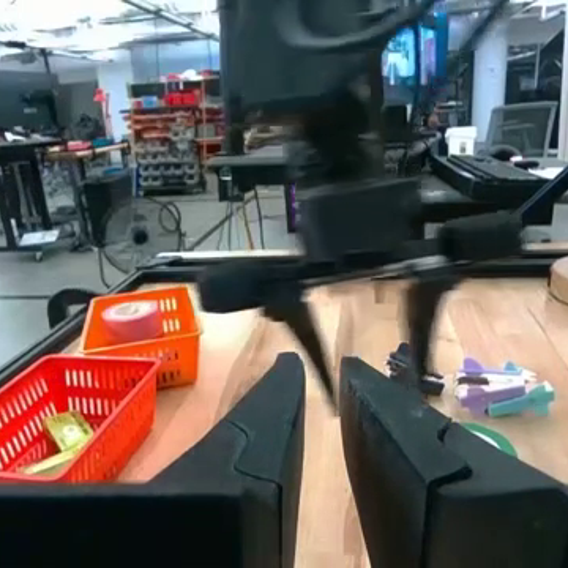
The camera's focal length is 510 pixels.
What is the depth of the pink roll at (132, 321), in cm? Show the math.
Real span: about 5.9 cm
Opposite edges: (106, 326), (159, 317)
Span in pixels = sqrt((159 - 106)^2 + (326 - 317)^2) = 54 px
Depth = focal length * real span / span in pixels = 510 * 5.9 / 54 = 55.7 cm
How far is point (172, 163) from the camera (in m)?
4.504
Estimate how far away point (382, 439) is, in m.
0.075
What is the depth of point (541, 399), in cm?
46.6
